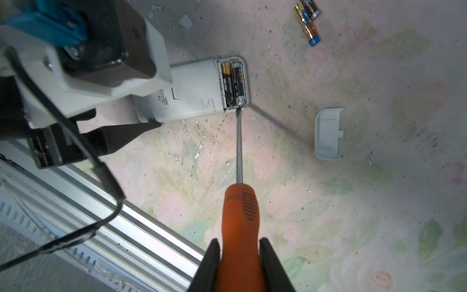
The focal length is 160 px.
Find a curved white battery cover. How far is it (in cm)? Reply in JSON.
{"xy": [328, 133], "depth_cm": 19.8}
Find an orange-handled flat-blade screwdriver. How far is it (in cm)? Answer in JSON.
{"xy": [240, 276], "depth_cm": 6.6}
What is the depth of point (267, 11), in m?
0.183
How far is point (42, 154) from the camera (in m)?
0.124
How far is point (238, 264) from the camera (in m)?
0.069
